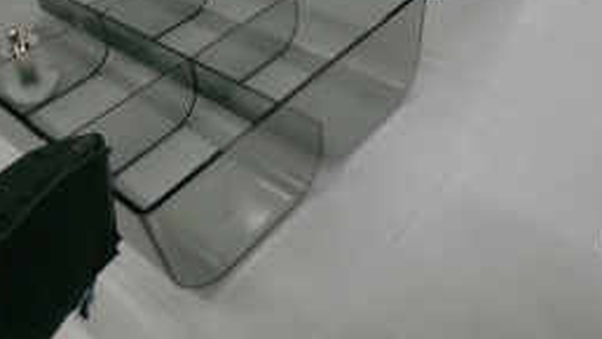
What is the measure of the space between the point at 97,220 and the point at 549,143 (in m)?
0.154

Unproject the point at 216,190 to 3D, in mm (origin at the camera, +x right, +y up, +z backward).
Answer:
(-21, -5, -128)

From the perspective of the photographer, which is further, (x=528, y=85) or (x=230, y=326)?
(x=528, y=85)

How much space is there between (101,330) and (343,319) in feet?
0.217

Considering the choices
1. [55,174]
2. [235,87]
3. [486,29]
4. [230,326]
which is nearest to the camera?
[55,174]

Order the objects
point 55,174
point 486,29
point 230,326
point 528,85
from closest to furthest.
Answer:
point 55,174 < point 230,326 < point 528,85 < point 486,29

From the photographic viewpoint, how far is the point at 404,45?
0.174 m

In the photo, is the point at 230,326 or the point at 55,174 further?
the point at 230,326

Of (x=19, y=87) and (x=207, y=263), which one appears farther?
(x=19, y=87)

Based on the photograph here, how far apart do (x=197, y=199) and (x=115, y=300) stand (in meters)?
0.049

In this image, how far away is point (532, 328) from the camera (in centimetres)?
13.3

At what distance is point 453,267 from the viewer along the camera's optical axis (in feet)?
0.483

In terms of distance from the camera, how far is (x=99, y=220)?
0.263 feet

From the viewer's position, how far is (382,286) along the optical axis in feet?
0.476

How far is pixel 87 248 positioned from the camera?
0.078 m

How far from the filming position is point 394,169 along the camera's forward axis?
174mm

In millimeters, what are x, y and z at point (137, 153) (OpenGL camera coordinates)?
(-60, 6, -190)

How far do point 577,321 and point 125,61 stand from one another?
0.199 metres

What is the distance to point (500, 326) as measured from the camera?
13.5cm

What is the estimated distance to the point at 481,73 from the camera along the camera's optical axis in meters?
0.204

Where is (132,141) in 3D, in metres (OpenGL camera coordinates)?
(-0.061, 0.010, -0.188)

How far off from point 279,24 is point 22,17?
13.1 centimetres

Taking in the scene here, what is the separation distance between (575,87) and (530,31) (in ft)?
0.135
